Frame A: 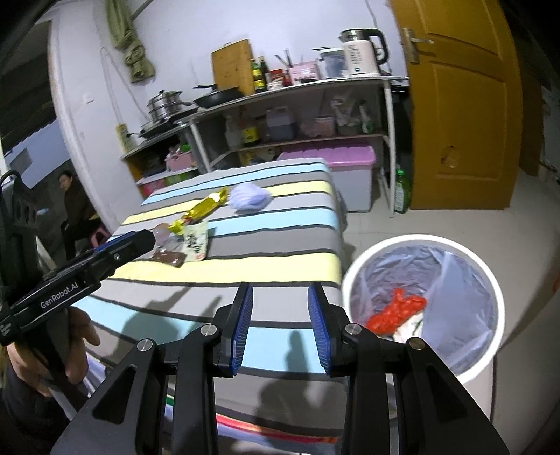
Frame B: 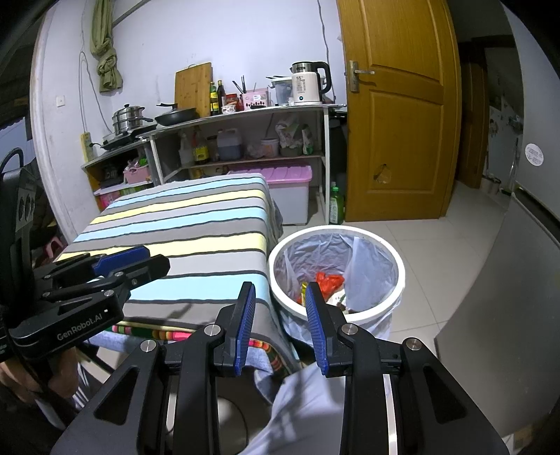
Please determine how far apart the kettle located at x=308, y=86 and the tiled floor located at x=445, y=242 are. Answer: 122.2 cm
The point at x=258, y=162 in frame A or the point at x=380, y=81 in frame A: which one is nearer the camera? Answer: the point at x=380, y=81 in frame A
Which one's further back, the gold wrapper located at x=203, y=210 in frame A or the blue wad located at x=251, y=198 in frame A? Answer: the gold wrapper
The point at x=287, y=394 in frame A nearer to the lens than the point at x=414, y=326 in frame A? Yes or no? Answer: yes
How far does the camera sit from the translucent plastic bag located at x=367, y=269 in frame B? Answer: 42.8 cm
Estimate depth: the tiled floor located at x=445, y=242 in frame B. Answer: 108.3 cm
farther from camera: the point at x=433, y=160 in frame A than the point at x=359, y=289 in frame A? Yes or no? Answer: yes
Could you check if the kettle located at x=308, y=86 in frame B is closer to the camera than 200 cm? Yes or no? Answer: yes
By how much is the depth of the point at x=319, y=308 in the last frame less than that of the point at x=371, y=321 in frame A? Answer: 25.5 cm
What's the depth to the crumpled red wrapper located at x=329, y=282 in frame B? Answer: 46.1 cm
